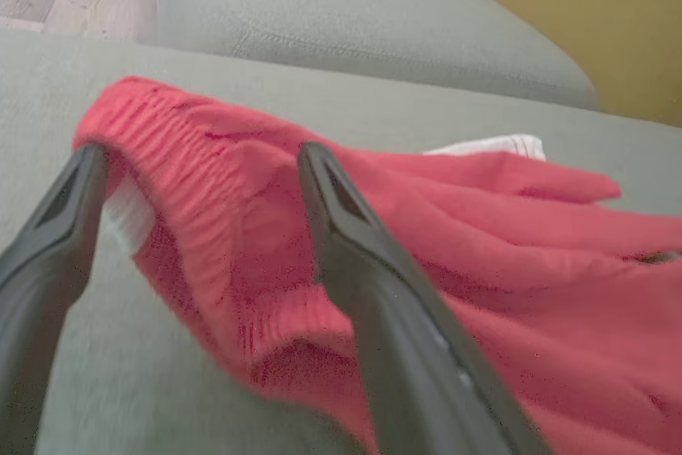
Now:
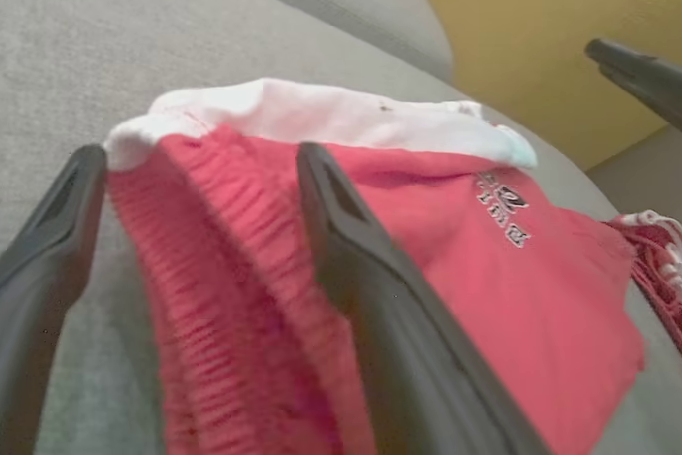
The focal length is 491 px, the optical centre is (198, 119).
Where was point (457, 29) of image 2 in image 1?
[585, 53]
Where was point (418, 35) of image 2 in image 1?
[544, 71]
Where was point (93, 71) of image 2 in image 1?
hidden
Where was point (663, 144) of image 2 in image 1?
out of view
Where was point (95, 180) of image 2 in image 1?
on the gripper
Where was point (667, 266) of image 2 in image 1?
out of view
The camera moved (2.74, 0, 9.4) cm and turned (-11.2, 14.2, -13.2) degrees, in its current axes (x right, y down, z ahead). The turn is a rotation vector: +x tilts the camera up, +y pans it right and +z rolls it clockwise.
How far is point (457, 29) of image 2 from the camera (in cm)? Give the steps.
Match in image 1: (585, 53)
Lens distortion: too large to triangulate
Depth ≈ 73.9 cm
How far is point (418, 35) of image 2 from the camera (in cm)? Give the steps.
Match in image 1: (544, 71)
Lens distortion: too large to triangulate
Depth ≈ 61.4 cm
